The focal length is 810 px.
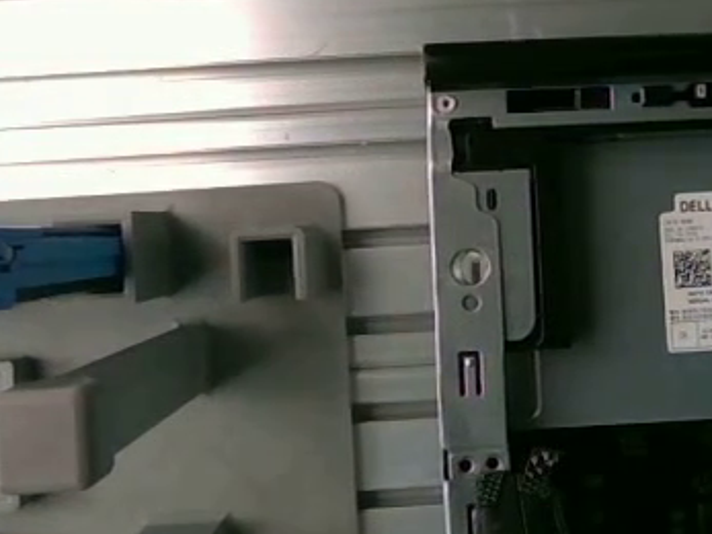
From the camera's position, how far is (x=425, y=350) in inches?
14.72

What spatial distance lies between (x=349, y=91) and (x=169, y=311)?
0.418 ft

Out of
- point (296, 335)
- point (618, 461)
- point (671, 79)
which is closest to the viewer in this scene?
point (671, 79)

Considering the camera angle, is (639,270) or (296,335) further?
(296,335)

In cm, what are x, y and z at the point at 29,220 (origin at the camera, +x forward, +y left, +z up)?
(38.6, 14.5, 2.2)

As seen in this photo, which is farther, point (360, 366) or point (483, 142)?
point (360, 366)

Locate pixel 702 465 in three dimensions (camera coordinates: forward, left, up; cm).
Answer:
(34.4, -15.0, -8.6)

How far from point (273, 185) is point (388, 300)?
0.07m

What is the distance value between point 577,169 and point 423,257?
16.6 centimetres

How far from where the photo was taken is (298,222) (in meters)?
0.37

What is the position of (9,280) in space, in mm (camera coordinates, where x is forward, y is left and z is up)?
(263, 104, -3)

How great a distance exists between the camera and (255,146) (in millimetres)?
377

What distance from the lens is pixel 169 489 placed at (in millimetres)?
385

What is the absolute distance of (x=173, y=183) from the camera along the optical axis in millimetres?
383

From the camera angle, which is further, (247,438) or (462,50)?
(247,438)

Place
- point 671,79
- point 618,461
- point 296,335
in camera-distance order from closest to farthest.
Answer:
point 671,79 → point 618,461 → point 296,335

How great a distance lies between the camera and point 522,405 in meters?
0.21

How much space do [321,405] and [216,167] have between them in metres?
0.12

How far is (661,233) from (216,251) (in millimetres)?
222

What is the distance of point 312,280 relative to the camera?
34.4cm

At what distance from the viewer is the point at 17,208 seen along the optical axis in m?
0.39

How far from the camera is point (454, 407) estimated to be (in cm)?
20.4

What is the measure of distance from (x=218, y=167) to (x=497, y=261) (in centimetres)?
20.9
